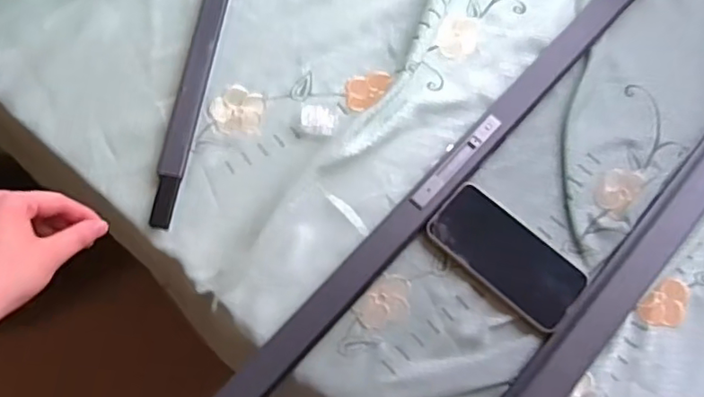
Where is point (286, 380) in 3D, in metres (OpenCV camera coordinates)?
(-0.062, 0.174, 0.573)

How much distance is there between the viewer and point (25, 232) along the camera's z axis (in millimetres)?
460

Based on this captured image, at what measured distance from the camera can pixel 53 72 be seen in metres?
0.659

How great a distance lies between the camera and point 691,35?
71.4 centimetres

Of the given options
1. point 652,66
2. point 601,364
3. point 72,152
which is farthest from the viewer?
point 652,66

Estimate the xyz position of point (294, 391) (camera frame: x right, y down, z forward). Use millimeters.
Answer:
(-54, 184, 570)

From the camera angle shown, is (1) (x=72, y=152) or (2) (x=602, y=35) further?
(2) (x=602, y=35)

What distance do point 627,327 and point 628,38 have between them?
1.123 feet

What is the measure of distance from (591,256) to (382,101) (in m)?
0.273

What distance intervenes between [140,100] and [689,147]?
23.99 inches

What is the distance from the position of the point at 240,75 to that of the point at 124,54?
13.5cm

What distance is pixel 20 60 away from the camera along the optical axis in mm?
657

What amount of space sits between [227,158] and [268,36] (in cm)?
15.9

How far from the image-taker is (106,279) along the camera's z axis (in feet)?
3.225

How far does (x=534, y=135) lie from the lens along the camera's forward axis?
0.665 meters

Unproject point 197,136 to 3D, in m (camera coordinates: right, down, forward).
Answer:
(-0.168, -0.068, 0.647)

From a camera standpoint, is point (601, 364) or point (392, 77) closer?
point (601, 364)

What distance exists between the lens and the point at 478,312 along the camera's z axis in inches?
23.39

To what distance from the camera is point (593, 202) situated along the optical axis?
0.641 m

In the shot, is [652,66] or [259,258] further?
[652,66]

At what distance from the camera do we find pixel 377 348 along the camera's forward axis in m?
0.585

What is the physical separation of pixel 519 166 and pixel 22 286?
489 mm

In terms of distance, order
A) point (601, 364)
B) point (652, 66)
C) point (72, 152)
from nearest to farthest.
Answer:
point (601, 364), point (72, 152), point (652, 66)
